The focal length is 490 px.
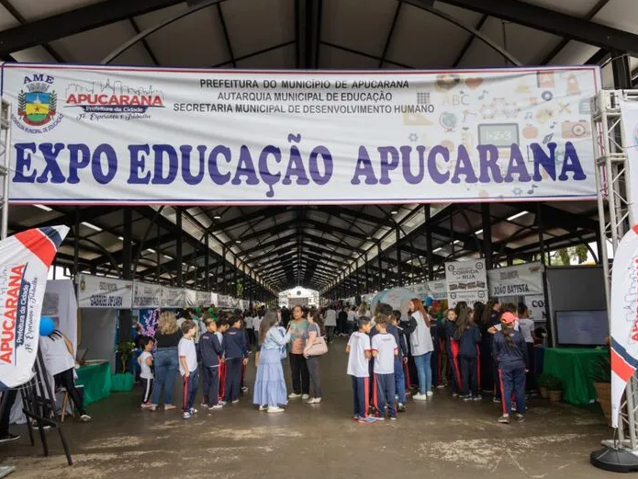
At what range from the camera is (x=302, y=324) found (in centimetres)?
811

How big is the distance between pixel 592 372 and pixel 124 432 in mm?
6577

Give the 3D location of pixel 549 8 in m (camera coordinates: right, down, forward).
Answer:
(2.88, -2.89, 6.13)

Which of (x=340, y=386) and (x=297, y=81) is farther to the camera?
(x=340, y=386)

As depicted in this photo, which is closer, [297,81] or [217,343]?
[297,81]

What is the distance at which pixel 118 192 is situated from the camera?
5.21 metres

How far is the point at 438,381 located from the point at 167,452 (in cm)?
585

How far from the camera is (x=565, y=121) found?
5590mm

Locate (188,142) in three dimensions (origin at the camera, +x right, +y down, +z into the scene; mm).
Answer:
(-1450, -1082, 5400)

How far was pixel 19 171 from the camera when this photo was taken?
16.8 ft

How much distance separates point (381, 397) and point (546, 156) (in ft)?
12.2

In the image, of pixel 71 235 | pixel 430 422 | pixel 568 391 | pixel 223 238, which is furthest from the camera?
pixel 223 238

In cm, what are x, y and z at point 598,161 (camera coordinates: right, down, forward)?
(293, -82, 513)

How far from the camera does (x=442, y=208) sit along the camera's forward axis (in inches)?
658

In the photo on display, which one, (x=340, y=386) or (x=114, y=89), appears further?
(x=340, y=386)

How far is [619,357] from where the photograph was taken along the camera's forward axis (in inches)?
180

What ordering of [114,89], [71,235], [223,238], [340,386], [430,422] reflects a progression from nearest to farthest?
[114,89] → [430,422] → [340,386] → [71,235] → [223,238]

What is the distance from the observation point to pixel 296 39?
8535 mm

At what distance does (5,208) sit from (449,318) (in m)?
6.48

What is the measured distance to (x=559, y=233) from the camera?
19.2 meters

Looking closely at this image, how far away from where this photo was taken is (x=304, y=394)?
8.55 meters

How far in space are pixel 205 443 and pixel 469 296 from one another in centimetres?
692

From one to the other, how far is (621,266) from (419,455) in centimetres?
272
